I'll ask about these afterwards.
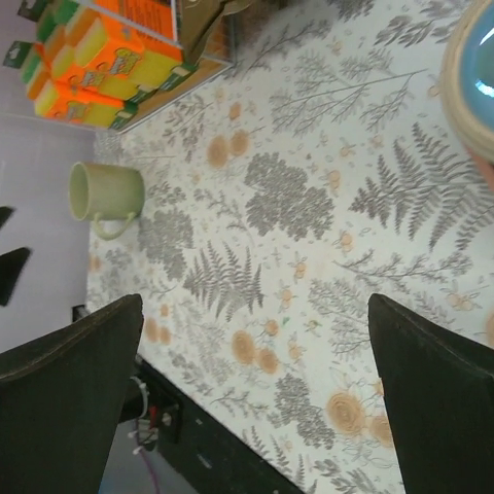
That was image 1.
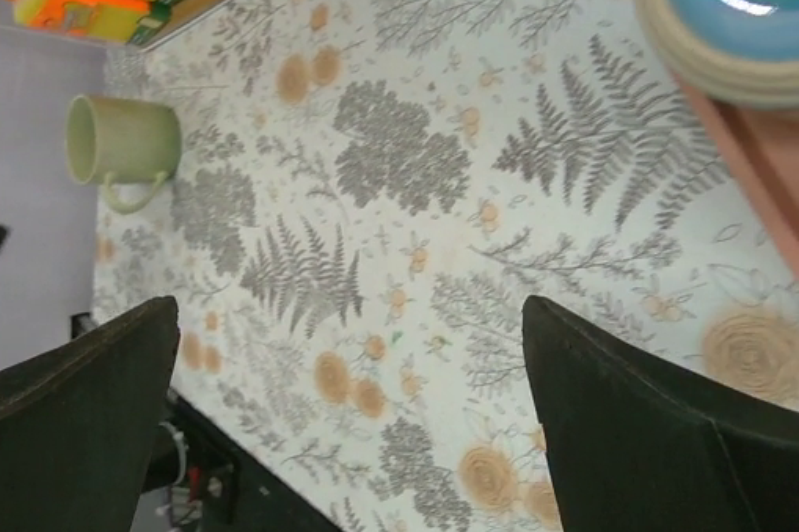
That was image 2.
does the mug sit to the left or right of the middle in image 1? left
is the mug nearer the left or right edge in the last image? left
